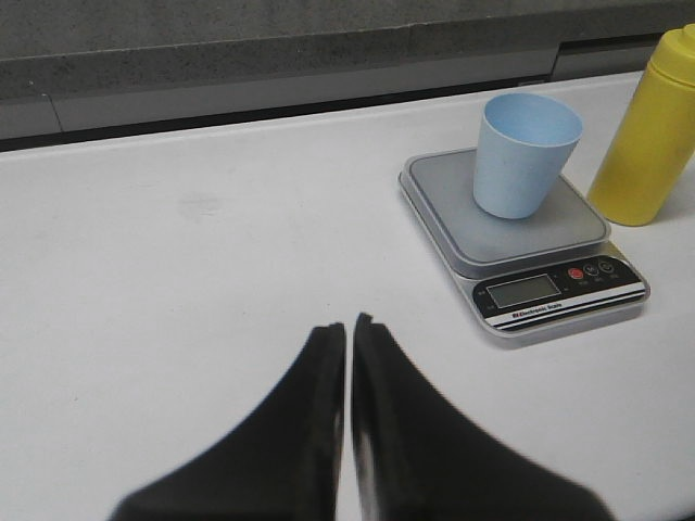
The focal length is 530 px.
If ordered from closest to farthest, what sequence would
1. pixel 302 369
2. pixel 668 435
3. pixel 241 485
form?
pixel 241 485
pixel 302 369
pixel 668 435

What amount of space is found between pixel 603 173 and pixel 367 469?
1.623 ft

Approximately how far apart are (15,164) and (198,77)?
0.197 m

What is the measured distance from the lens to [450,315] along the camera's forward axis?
420mm

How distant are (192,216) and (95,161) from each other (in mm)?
135

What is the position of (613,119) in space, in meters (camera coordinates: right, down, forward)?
(0.316, -0.139, 0.641)

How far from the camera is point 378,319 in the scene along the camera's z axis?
1.363ft

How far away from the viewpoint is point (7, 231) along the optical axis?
1.518 feet

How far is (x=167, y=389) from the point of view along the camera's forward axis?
1.193 feet

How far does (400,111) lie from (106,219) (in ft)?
1.133

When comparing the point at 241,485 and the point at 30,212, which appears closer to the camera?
the point at 241,485

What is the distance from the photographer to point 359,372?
109 mm

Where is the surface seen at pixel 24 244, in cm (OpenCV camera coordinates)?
(-27.3, 0.7, 45.3)

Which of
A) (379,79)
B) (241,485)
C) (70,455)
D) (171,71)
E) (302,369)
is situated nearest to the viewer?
(241,485)

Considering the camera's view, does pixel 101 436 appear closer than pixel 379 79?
Yes

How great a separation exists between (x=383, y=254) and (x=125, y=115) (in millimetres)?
317

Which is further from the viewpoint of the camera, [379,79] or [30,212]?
[379,79]

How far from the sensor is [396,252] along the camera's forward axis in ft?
1.536

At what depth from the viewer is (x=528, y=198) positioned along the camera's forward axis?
1.394ft

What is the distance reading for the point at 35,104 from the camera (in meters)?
0.525

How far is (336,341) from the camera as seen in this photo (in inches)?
4.46

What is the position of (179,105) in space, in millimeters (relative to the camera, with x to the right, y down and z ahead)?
(-181, -140, 575)

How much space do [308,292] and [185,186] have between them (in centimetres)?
18.0
